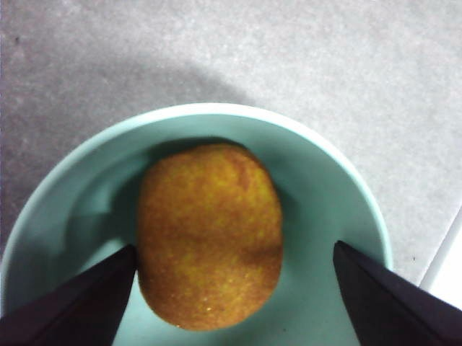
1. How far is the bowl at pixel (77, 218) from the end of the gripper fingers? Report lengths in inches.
2.3 inches
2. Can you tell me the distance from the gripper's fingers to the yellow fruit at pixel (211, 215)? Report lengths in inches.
0.9 inches
